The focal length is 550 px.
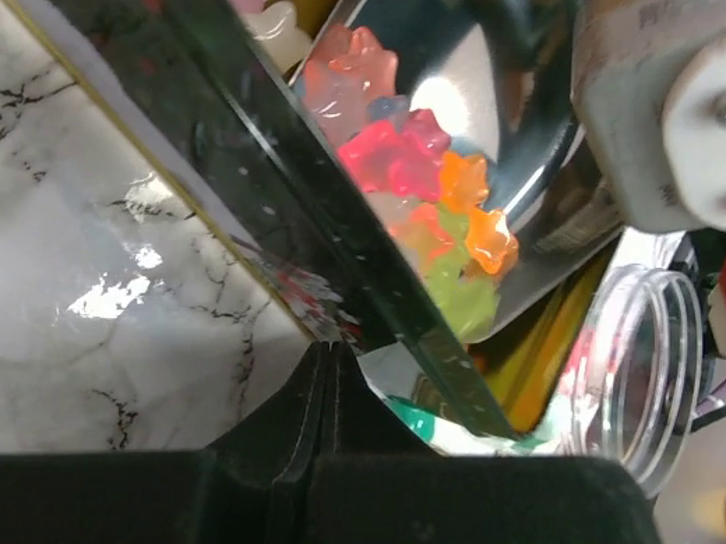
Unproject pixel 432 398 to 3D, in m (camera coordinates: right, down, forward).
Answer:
(0.017, 0.031, 0.135)

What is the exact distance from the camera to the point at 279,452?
7.2cm

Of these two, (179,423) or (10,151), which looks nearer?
(10,151)

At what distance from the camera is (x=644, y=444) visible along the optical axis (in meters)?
0.22

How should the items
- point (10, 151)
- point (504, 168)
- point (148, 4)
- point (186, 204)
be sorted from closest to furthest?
point (148, 4)
point (10, 151)
point (186, 204)
point (504, 168)

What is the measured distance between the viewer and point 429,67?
0.17 metres

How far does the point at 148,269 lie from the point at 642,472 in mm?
197

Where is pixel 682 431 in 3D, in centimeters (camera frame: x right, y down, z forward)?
(12.8, 6.4, 21.8)

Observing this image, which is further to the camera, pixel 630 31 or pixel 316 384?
pixel 316 384

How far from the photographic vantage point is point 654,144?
8.6cm

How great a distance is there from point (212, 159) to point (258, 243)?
25 millimetres

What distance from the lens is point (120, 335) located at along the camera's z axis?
0.390 feet

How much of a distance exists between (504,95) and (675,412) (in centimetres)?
14.4

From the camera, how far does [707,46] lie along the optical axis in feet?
0.24

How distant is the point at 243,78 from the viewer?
0.267 feet

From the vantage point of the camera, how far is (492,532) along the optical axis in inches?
1.19

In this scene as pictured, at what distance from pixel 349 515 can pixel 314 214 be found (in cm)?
7.4

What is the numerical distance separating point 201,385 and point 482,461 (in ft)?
0.37

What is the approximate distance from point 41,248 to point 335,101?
72 millimetres

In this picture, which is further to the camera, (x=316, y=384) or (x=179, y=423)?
(x=179, y=423)

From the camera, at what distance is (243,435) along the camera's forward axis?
3.14 inches

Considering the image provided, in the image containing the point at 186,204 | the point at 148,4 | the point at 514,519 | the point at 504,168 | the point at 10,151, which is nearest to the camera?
the point at 514,519

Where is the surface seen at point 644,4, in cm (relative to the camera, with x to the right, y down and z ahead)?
(4.2, -4.0, 8.2)
